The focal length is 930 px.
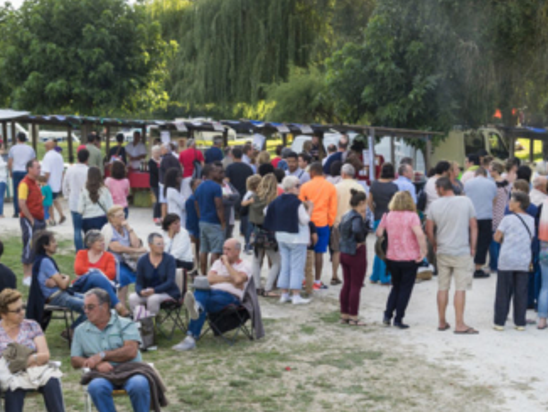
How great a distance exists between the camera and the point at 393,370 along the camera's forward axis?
8.74 metres

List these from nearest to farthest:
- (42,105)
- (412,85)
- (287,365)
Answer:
1. (287,365)
2. (412,85)
3. (42,105)

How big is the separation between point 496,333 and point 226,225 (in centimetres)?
429

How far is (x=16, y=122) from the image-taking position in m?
26.1

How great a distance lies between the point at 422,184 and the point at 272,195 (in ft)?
15.2

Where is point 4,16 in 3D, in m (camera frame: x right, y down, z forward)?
(-11.24, -7.91, 38.65)

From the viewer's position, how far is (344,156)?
51.5 ft

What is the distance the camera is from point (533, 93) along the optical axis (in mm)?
26489

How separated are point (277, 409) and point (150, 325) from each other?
2.30m

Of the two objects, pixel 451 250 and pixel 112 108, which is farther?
pixel 112 108

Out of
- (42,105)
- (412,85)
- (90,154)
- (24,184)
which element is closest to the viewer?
(24,184)

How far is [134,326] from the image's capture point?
7.24 meters

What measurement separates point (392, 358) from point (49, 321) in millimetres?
3660

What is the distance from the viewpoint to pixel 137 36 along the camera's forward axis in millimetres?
32649

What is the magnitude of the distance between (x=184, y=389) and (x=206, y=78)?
27627mm

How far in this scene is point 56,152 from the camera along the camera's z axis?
17200mm

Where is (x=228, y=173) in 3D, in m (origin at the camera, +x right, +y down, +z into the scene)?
(-0.70, -0.51, 14.37)

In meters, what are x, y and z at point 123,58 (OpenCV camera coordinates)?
(-5.25, -5.17, 32.45)

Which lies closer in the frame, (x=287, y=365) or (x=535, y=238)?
(x=287, y=365)

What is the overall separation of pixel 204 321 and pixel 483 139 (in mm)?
16369

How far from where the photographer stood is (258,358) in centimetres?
921

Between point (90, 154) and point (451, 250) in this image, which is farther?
point (90, 154)

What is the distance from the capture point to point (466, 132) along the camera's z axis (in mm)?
25171
